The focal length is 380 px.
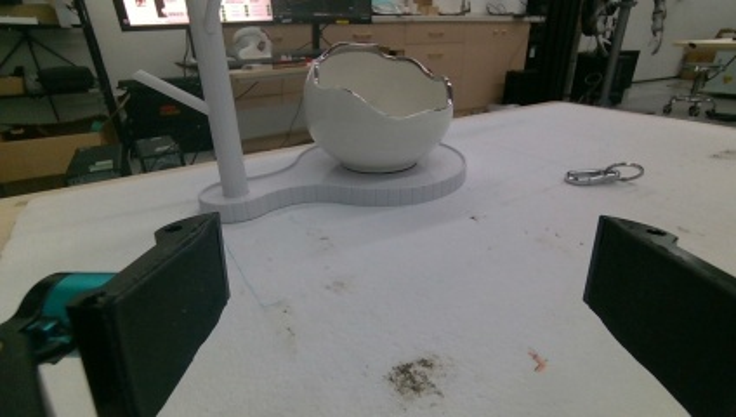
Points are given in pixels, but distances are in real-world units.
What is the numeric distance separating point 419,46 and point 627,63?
222.4 centimetres

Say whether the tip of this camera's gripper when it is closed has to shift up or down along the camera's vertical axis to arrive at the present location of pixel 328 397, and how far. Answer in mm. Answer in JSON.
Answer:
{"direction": "down", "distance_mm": 69}

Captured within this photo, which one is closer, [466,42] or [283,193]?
[283,193]

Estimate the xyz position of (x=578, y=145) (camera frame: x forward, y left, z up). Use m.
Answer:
(0.461, -0.259, 0.078)

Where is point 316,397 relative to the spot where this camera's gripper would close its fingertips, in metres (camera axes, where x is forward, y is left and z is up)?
(0.039, 0.030, -0.069)

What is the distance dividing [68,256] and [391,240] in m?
0.22

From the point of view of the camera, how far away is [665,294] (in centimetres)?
7.0

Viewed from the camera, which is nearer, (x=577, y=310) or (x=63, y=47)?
(x=577, y=310)

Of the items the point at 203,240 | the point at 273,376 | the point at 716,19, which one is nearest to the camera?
the point at 203,240

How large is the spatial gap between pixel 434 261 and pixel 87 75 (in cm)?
281.5

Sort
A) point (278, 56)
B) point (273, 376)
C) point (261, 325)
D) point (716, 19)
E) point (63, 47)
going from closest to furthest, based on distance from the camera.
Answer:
point (273, 376), point (261, 325), point (278, 56), point (63, 47), point (716, 19)

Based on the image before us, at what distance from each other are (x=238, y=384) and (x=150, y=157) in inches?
63.49

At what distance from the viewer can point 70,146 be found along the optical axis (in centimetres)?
202.5

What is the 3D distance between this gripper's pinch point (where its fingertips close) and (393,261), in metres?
0.13

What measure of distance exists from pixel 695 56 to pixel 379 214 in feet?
16.48

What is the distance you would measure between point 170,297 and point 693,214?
14.38 inches

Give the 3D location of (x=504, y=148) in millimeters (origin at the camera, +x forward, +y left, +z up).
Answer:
(450, -162, 72)

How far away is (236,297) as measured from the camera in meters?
0.21

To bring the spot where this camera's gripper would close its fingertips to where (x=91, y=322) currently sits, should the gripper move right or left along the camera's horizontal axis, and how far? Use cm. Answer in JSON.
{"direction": "left", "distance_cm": 4.9}

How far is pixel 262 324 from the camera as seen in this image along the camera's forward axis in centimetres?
19.1

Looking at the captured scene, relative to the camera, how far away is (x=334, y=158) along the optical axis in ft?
1.13

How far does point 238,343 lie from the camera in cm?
17.9

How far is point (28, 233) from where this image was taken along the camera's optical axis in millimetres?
279

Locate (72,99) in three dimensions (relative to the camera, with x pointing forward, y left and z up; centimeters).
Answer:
(239.4, 189.9, 69.7)

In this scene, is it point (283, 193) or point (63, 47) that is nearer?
point (283, 193)

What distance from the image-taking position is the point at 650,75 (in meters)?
3.98

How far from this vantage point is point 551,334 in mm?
181
